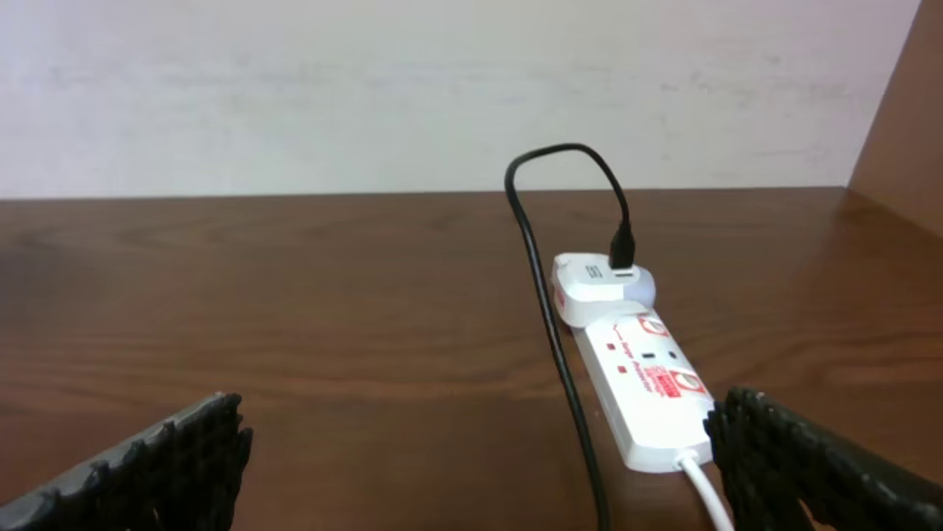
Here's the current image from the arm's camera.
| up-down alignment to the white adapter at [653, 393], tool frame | down by 12.0 cm |
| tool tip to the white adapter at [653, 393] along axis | 15.9 cm |
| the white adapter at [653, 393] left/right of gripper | right |
